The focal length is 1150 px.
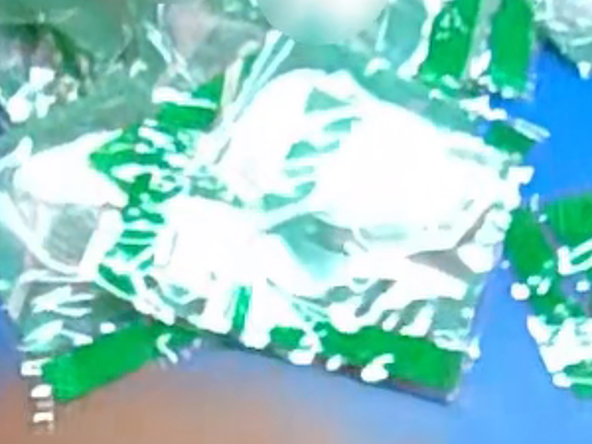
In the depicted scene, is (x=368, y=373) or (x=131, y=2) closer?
(x=368, y=373)

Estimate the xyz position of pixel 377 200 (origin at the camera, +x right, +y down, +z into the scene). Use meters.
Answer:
(0.036, -0.010, 0.512)

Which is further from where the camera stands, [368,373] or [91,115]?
[91,115]

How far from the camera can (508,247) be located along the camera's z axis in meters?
0.511

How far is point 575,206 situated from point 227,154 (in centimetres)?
16.1

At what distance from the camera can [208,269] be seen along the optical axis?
486 millimetres

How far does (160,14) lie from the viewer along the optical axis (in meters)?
0.538

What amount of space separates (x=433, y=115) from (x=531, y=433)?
162mm

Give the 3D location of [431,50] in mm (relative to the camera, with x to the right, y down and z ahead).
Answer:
(67, -84, 567)

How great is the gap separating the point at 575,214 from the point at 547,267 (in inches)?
1.33

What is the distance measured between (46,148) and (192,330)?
0.111 meters

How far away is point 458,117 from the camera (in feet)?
1.789

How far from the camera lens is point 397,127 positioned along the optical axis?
53.5cm

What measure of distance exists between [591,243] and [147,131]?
205 mm

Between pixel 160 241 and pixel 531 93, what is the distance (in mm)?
207

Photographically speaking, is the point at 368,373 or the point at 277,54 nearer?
the point at 368,373

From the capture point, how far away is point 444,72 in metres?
0.565

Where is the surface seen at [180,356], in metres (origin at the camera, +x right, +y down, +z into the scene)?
(-0.046, 0.054, 0.464)

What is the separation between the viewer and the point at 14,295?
0.482 metres

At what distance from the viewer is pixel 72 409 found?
0.450m

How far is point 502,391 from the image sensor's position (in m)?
0.465
